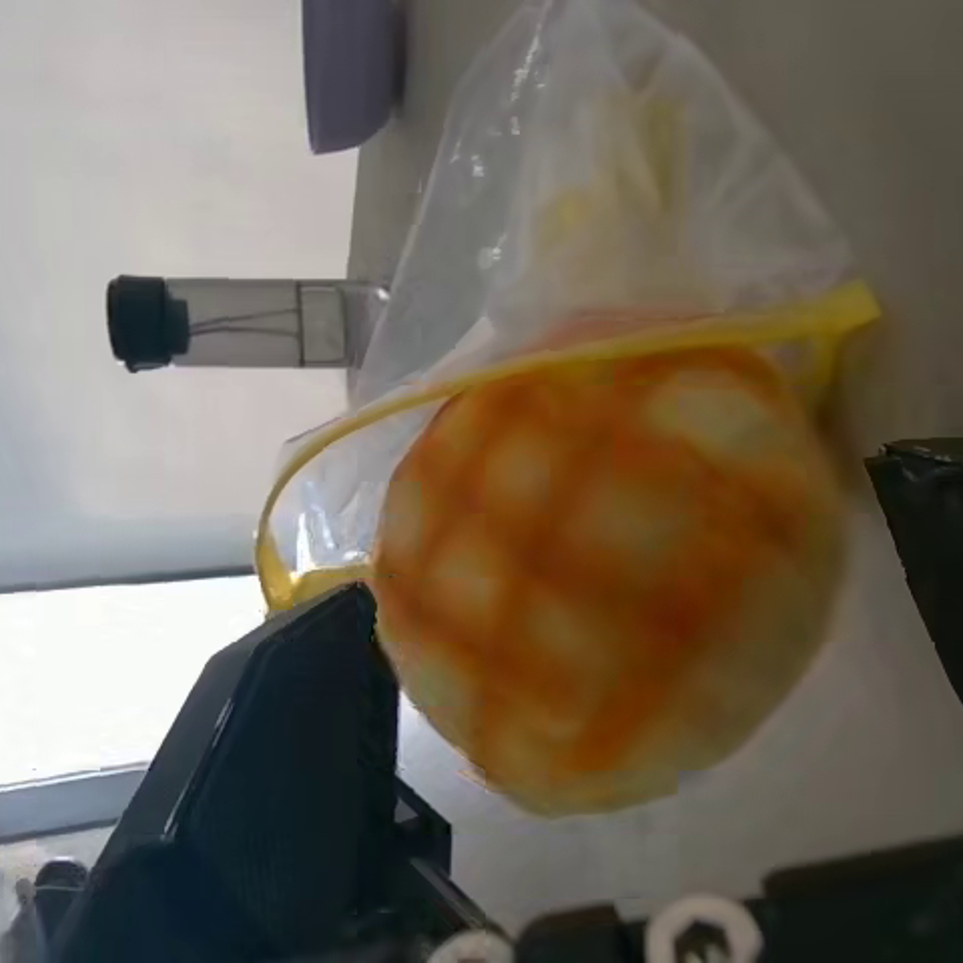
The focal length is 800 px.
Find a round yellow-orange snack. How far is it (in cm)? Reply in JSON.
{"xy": [604, 562], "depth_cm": 8.8}
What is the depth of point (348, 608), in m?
0.096
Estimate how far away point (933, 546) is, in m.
0.082
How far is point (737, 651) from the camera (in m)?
0.093
